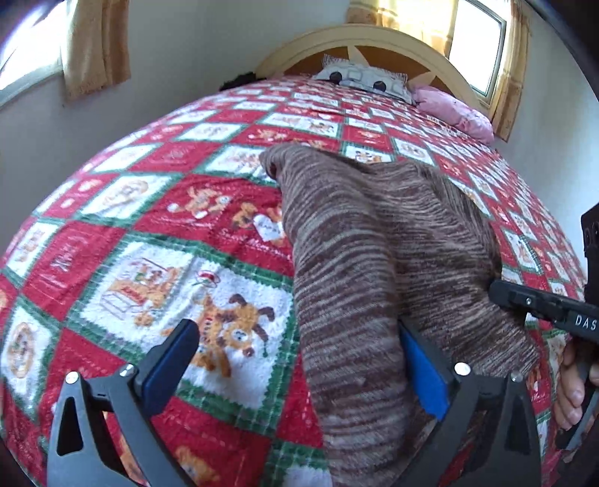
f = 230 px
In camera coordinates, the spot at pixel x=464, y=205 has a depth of 164mm.
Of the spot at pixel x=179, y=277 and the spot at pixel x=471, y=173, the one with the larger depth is the spot at pixel x=471, y=173.
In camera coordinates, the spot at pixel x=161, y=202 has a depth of 182mm.
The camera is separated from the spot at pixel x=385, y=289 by 83mm.
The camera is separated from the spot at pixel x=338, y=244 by 96mm.
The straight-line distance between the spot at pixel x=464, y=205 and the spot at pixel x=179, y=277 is 241mm.
